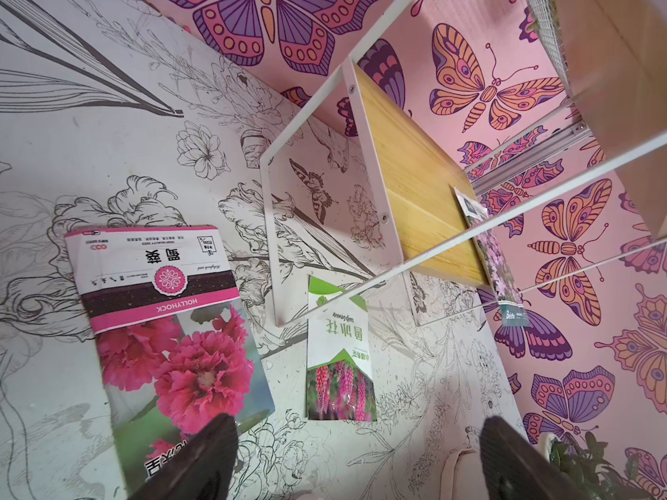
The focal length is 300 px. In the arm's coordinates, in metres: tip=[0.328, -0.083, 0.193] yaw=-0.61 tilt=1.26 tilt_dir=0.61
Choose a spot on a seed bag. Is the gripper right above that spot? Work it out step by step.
Seed bag: at (494, 259)
Where the gripper would land: (156, 470)
Error right in the picture ≈ 0.248 m
Error up in the picture ≈ 0.207 m
Picture right, in the arm's axes = (cos(yaw), sin(yaw)) = (cos(-0.61), sin(-0.61)) = (0.820, -0.573)
Picture up, in the arm's axes = (-sin(yaw), cos(yaw)) = (0.573, 0.820)
Move = error right × picture right + error up × picture up = 0.248 × (0.820, -0.573) + 0.207 × (0.573, 0.820) = (0.322, 0.028) m
Goal = tip + move = (0.328, -0.083) + (0.322, 0.028) = (0.650, -0.055) m
Length of the move = √(0.322² + 0.028²) = 0.323 m
Lined up (within 0.02 m)? 0.323 ≥ 0.02, so no
